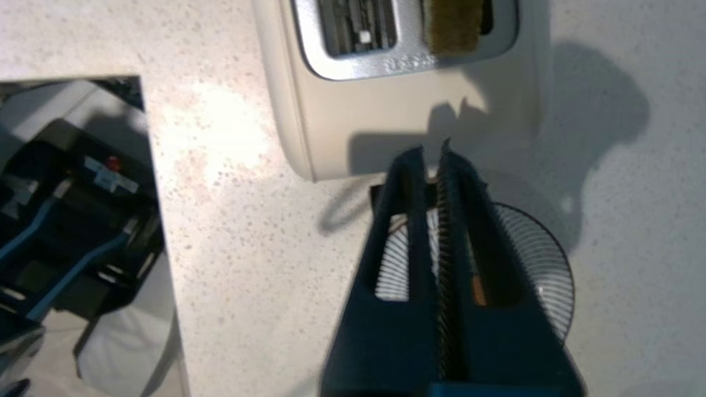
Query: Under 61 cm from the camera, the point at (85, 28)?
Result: Yes
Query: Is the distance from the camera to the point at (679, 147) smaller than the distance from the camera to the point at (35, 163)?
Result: Yes
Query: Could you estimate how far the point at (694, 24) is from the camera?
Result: Looks like 36 cm.
